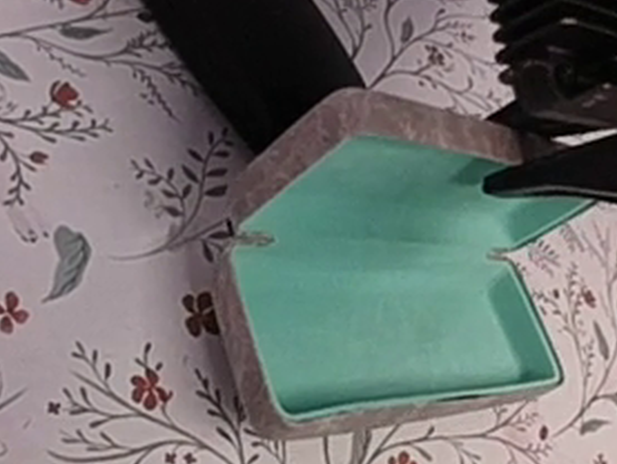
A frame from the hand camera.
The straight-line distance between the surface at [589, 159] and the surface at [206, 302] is 136 mm.
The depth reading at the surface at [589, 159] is 224 mm.
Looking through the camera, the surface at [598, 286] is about 419 mm away.
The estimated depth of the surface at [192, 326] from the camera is 252 mm.
